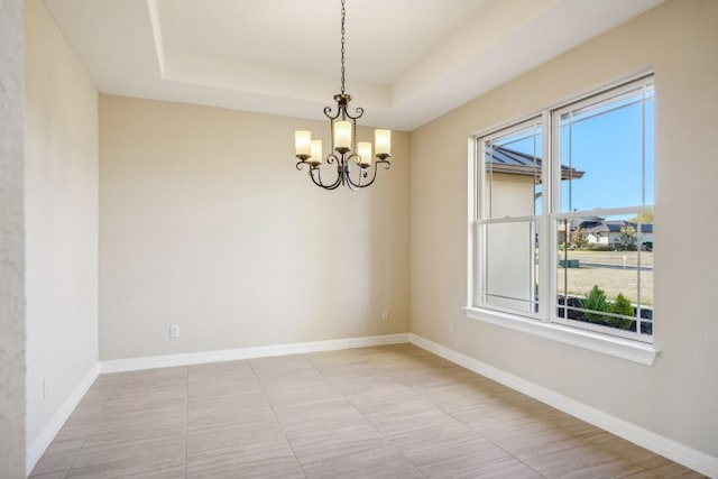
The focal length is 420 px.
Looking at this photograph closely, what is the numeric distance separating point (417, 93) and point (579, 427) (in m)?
3.14

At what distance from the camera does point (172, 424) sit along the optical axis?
117 inches

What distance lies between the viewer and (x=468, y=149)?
434 centimetres

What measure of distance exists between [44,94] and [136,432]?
2.27 metres

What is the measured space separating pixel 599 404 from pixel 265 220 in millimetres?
3514

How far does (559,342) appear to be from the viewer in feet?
10.7

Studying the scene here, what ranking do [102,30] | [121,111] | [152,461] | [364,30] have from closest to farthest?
[152,461] < [102,30] < [364,30] < [121,111]

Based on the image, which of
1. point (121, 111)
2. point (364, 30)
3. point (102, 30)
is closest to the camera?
point (102, 30)

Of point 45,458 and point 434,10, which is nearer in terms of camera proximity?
point 45,458

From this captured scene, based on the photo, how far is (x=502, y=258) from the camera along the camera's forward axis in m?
4.12

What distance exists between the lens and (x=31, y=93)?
96.3 inches

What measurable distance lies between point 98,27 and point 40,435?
2.67m

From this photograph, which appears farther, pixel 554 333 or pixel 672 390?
pixel 554 333

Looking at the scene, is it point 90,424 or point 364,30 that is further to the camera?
point 364,30

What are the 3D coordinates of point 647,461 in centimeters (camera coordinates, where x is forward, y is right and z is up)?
(248, 169, -130)

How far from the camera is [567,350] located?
3184mm

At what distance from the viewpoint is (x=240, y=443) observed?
2.71 meters

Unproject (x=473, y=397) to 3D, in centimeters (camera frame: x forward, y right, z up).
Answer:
(348, 94, -130)

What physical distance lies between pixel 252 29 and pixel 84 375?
323cm

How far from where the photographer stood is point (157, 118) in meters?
4.29

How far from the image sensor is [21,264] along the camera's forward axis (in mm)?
377

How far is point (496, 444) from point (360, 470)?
2.99 feet

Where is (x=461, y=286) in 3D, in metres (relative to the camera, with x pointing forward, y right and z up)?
(4.44, 1.07, -0.49)
